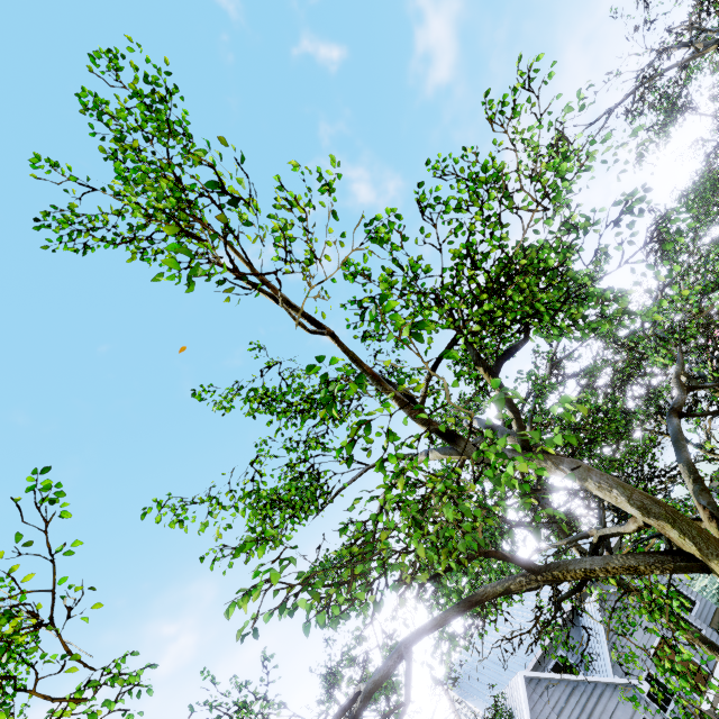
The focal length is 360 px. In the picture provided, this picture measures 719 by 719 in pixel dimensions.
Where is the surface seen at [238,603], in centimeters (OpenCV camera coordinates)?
(-112, 226, 333)

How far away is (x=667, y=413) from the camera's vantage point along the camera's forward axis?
277 inches

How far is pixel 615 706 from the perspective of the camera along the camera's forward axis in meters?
14.0

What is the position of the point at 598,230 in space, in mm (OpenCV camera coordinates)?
(4065, -2190, 6121)

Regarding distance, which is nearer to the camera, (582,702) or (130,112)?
(130,112)

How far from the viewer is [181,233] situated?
21.6 ft

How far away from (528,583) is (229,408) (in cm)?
664

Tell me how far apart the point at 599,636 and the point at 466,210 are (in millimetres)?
25190

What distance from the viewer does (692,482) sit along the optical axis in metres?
5.61

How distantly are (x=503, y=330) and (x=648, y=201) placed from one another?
286cm

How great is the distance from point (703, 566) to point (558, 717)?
1491 cm

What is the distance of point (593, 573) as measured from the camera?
206 inches

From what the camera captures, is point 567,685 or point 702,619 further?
point 702,619

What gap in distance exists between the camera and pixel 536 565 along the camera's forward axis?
222 inches

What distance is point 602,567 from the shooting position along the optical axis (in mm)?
5176

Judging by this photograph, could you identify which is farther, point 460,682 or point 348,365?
point 460,682

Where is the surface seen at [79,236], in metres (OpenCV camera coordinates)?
(-5.03, -2.21, 6.45)

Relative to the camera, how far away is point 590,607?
838 inches

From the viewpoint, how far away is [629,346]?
10.1 metres

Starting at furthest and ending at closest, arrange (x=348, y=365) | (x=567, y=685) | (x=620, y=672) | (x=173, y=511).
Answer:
(x=620, y=672), (x=567, y=685), (x=348, y=365), (x=173, y=511)

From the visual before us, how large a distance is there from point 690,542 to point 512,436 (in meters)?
2.87

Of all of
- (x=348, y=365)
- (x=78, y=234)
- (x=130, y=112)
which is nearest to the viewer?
(x=130, y=112)

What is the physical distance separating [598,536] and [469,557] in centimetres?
297
